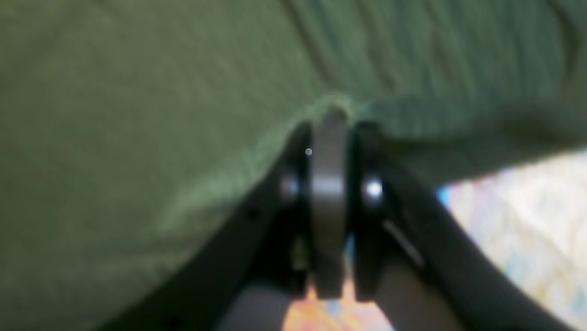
In terms of distance to the camera, between the surface at 257,158 and the surface at 579,268 the larger belongs to the surface at 257,158.
The picture puts the surface at 197,151 at a depth of 24 cm.
Between the surface at 267,208 and the surface at 14,197, the one lying at greater depth is the surface at 14,197.
In camera coordinates, the surface at 104,154 has a depth of 27 cm.
In the real scene, the surface at 197,151 and the surface at 579,268 are separated by 20 cm, point to point.
Seen from the camera, the surface at 428,312 lies at a depth of 7 cm.
